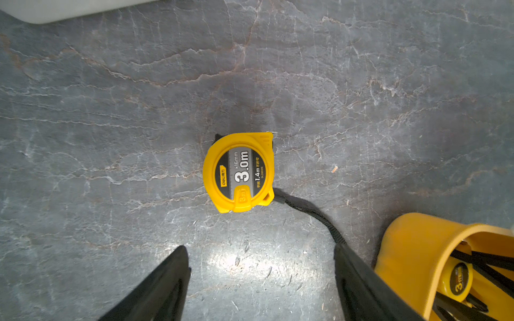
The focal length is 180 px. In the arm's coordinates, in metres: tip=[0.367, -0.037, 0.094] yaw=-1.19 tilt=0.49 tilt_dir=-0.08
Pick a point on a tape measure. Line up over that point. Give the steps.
Tape measure: pixel (240, 162)
Going straight down, the gripper lands at: (240, 208)
Offset right in the image ≈ -0.004 m
Offset up in the image ≈ 0.045 m
Image right, in the arm's axes = (cos(yaw), sin(yaw)) = (cos(-1.19), sin(-1.19)) = (0.372, -0.928)
Image up, in the arm's axes = (-sin(yaw), cos(yaw)) = (0.928, 0.372)
Move = offset right * image right + offset up * image up = -0.004 * (0.372, -0.928) + 0.045 * (0.928, 0.372) = (0.040, 0.020) m
Target = tip + move = (0.367, -0.037) + (0.040, 0.020) = (0.407, -0.017) m
Length of the move = sqrt(0.040^2 + 0.020^2) = 0.045 m
Lined up before moving (within 0.02 m)? 0.045 >= 0.02, so no
